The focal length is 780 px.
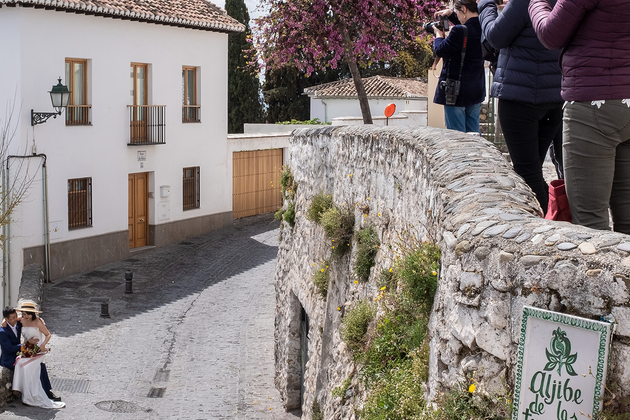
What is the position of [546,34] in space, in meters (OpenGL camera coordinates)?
(1.12, 0.85, -3.76)

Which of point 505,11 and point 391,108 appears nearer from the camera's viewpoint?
point 505,11

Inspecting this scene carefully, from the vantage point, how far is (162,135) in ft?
71.7

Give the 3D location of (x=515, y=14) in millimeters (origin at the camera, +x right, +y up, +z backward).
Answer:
(1219, 1189, -4693)

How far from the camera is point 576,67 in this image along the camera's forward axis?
376cm

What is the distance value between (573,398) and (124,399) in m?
10.0

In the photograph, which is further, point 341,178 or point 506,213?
point 341,178

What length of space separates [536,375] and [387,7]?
448 inches

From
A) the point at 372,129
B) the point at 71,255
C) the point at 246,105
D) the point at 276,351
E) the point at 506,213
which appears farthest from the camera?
the point at 246,105

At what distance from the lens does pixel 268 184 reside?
27292mm

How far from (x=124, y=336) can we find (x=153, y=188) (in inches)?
298

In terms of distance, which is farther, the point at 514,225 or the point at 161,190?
the point at 161,190

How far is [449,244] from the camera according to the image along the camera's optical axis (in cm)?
413

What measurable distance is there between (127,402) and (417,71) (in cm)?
3225

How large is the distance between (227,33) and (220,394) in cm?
1460

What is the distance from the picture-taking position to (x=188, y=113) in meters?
23.2

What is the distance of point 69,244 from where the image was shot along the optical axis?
1894 centimetres

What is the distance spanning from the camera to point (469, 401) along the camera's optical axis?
3.77m

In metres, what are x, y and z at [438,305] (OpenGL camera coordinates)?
(0.69, -0.53, -4.35)

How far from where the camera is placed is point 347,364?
7.22m

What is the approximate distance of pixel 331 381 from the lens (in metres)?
7.91

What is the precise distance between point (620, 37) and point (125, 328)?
13.2 meters

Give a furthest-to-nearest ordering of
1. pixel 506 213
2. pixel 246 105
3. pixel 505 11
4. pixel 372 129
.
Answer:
1. pixel 246 105
2. pixel 372 129
3. pixel 505 11
4. pixel 506 213
